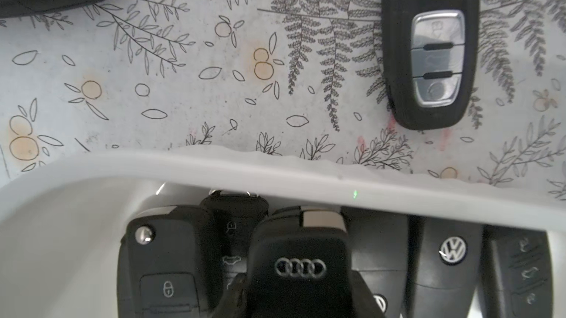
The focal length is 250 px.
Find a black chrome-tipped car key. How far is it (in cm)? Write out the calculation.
Pixel: (443, 242)
Opposite edges: (408, 274), (477, 280)
Apparent size = √((477 - 408)² + (280 - 274)²) = 69 px
True size ≈ 3.4 cm
Depth = focal length × true size / apparent size = 250 × 3.4 / 69 = 12.3 cm
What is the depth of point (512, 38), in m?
0.119
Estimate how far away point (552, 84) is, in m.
0.124
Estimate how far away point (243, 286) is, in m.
0.083
